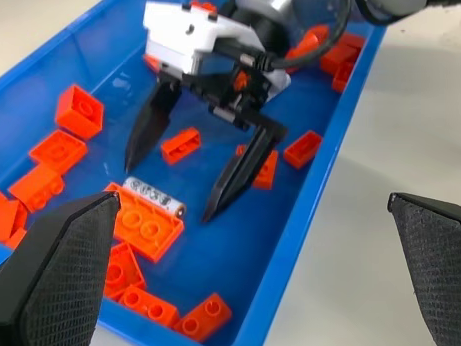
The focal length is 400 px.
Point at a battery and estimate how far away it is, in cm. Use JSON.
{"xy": [137, 186], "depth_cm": 25.2}
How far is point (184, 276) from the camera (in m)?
0.226
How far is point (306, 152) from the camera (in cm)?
27.3
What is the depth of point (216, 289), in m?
0.221
